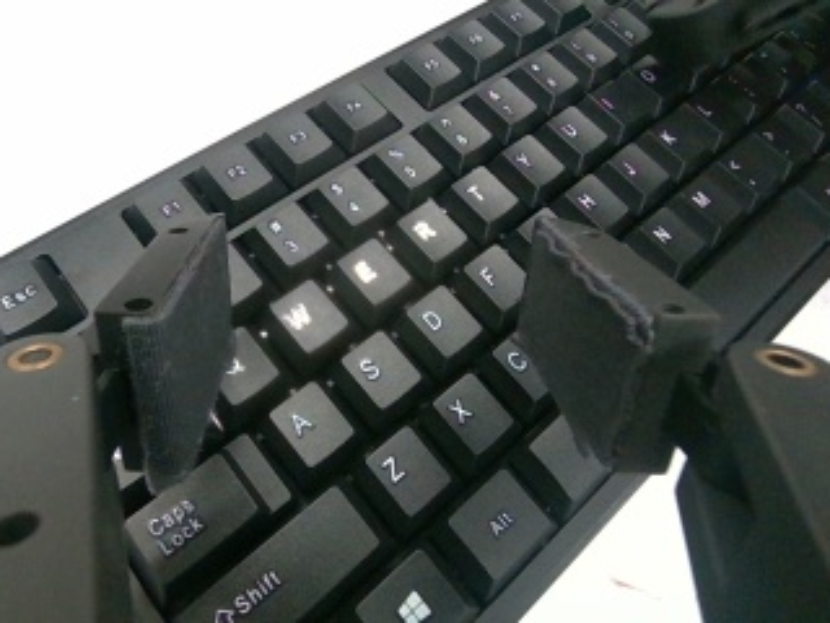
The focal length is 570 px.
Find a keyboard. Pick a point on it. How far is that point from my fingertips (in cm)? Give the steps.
Where the fingertips would meet: at (364, 287), depth ≈ 10.8 cm
Keyboard: at (395, 497), depth ≈ 11.0 cm
Ahead = object depth − fingertip depth = 11.0 − 10.8 = 0.2 cm
Right of the fingertips ≈ 0.6 cm
Down from the fingertips ≈ 4.1 cm
Distance = √(ahead² + right² + down²) = √(0.2² + 0.6² + 4.1²) = 4.1 cm
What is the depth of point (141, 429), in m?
0.077
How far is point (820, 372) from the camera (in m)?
0.065
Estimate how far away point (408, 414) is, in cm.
12.2
